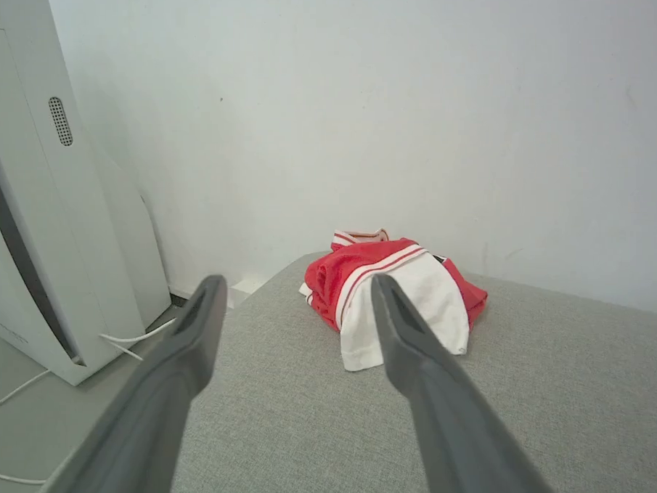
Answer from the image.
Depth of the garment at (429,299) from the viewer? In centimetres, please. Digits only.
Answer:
34.9
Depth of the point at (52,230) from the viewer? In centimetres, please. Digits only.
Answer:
65.9
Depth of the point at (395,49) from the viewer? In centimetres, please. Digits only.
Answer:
51.8
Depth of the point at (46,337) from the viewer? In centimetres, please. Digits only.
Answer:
73.7
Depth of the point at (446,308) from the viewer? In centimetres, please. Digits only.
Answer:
34.6
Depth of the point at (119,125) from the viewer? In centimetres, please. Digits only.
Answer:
86.7
